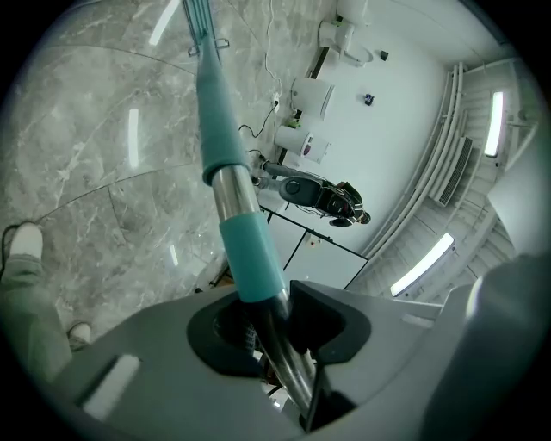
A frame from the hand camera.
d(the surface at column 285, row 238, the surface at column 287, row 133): 1.38 m
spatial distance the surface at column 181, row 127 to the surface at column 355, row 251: 3.51 m
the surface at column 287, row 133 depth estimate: 1.55 m
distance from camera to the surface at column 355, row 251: 2.79 m
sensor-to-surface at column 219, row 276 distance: 1.87 m
